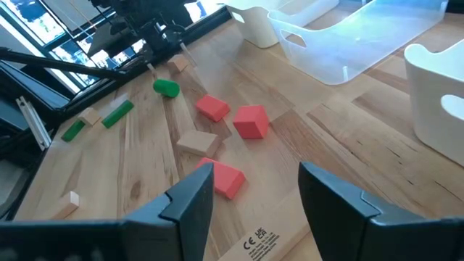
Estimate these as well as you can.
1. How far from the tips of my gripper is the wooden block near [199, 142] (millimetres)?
213 mm
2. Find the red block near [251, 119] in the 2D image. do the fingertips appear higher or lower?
Lower
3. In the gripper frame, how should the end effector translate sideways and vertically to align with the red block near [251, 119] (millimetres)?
Right by 7 mm, down by 29 mm
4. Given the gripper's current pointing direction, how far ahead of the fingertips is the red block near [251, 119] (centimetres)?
16.6 cm
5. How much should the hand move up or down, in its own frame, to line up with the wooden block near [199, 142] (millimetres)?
Down by 69 mm
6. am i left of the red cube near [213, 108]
No
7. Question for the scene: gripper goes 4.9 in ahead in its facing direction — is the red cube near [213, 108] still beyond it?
Yes
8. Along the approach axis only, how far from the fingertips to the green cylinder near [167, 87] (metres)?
0.361 m
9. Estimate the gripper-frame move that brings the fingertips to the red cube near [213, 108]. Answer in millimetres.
Left by 46 mm, down by 37 mm, forward by 248 mm
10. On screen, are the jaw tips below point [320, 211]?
No
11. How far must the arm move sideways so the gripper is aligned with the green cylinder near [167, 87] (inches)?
Left by 5.8 in
